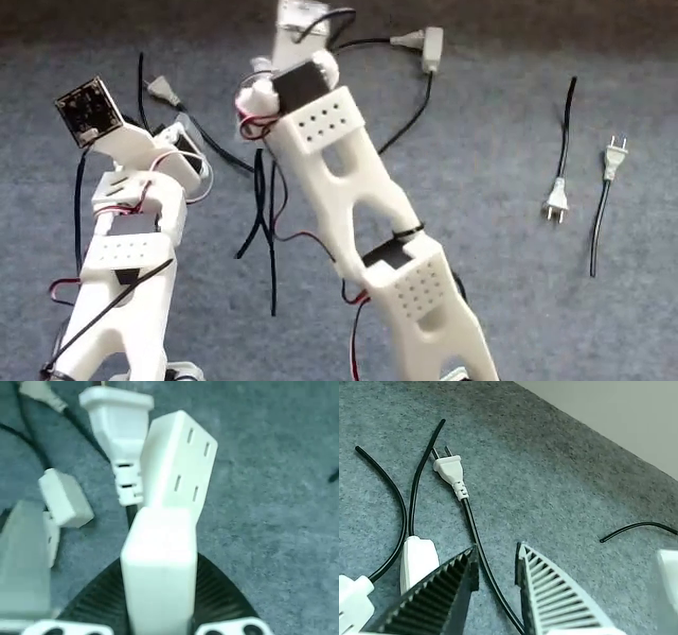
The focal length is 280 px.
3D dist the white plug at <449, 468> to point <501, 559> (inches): 3.4
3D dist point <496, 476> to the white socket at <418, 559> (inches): 4.8
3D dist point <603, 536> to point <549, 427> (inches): 5.5
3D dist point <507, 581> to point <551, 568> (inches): 4.4
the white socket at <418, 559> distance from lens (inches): 6.7
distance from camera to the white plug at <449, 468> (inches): 9.3
